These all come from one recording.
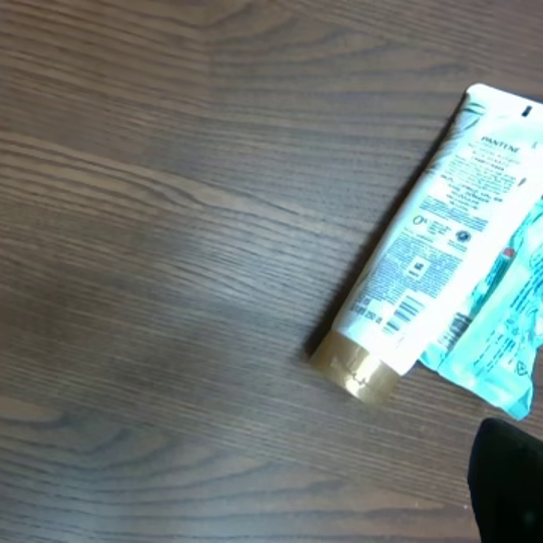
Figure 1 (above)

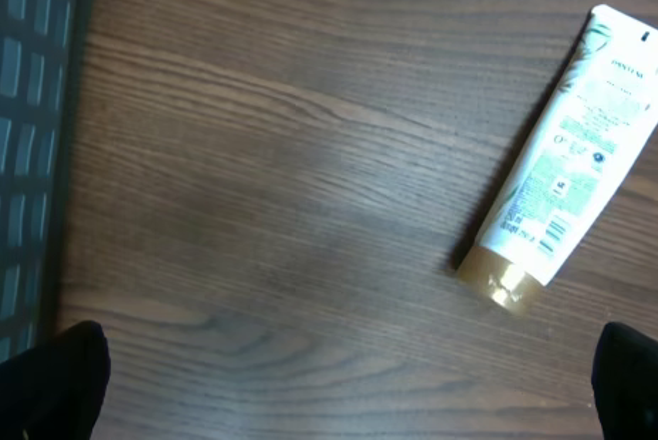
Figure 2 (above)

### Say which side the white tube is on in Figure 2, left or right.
right

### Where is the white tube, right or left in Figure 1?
right

